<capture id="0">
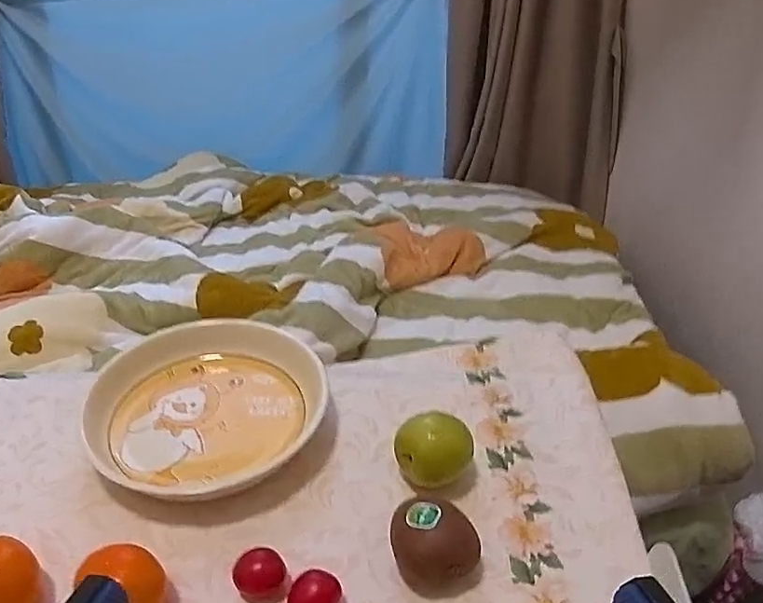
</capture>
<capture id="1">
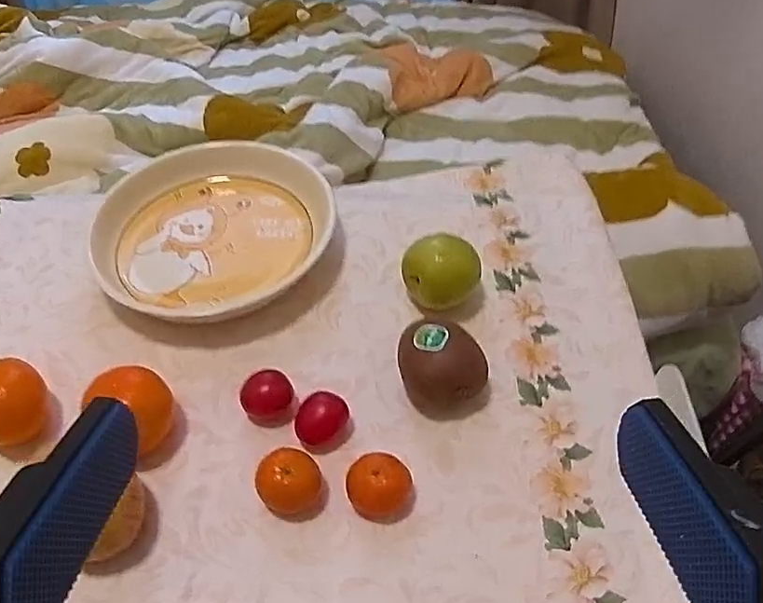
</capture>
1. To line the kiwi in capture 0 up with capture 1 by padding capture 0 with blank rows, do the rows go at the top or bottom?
Bottom.
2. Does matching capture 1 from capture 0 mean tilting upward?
No.
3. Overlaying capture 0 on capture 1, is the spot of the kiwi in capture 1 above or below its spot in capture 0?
Above.
